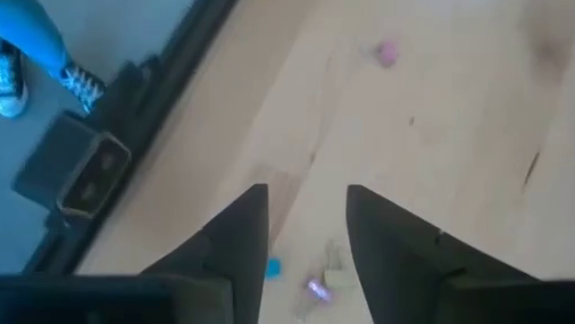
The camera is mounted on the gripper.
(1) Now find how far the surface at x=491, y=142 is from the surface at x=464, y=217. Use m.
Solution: 0.059
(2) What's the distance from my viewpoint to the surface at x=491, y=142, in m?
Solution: 0.261
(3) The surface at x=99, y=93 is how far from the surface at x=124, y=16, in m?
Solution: 0.066
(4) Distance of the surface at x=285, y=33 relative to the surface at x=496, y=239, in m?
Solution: 0.198
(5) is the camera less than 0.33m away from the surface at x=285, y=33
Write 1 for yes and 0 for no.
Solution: 1
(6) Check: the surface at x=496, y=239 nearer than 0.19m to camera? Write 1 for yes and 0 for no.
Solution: 0
